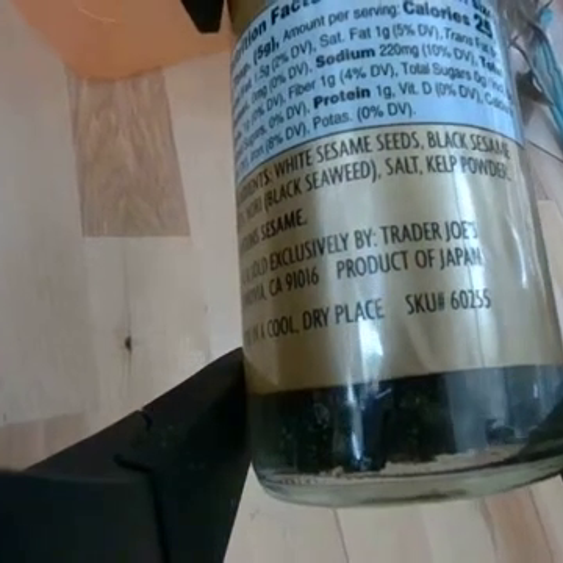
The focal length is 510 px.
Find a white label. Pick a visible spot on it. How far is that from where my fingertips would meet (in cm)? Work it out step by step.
Where the fingertips would meet: at (403, 371), depth: about 10.9 cm
White label: at (347, 64), depth: about 7.8 cm
Forward = object depth - fingertip depth = 7.8 - 10.9 = -3.1 cm
Right of the fingertips: about -1.1 cm
Down from the fingertips: about -5.2 cm
Distance = sqrt(forward^2 + right^2 + down^2) = sqrt((-3.1)^2 + (-1.1)^2 + (-5.2)^2) = 6.2 cm
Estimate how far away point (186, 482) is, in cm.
6.9
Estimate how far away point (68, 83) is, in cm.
24.2
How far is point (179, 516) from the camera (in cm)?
6.7
